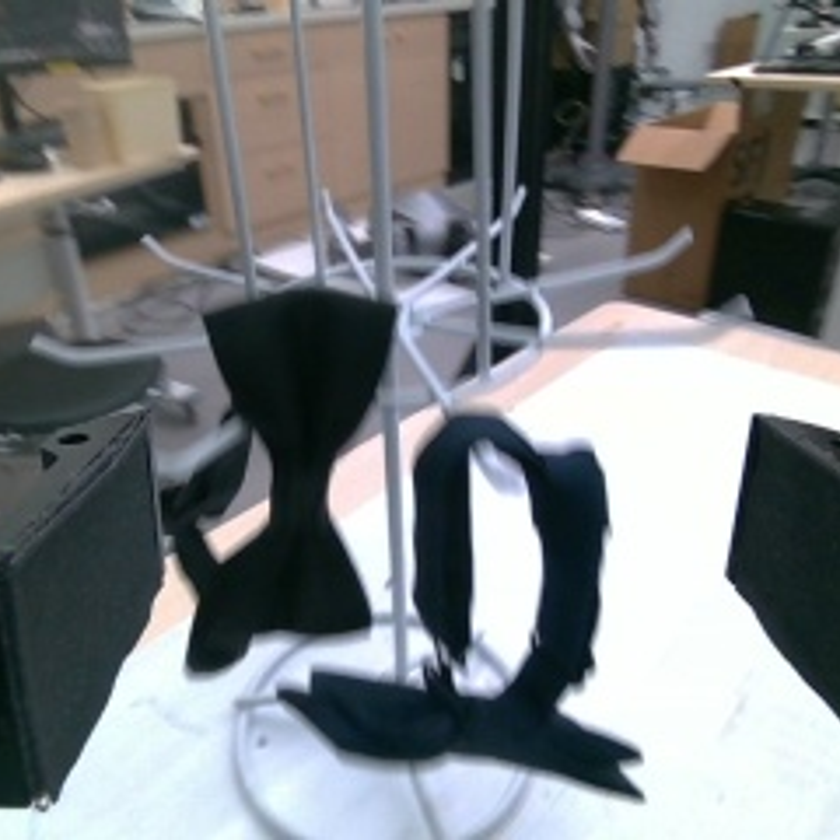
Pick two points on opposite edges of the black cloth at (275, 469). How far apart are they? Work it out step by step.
True size ~ 8.4 cm
Edges: (262, 630), (290, 292)
Size in the image = sqrt((290 - 262)**2 + (630 - 292)**2) = 339 px
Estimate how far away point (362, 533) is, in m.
0.473
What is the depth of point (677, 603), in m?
0.407
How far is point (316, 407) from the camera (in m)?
0.174
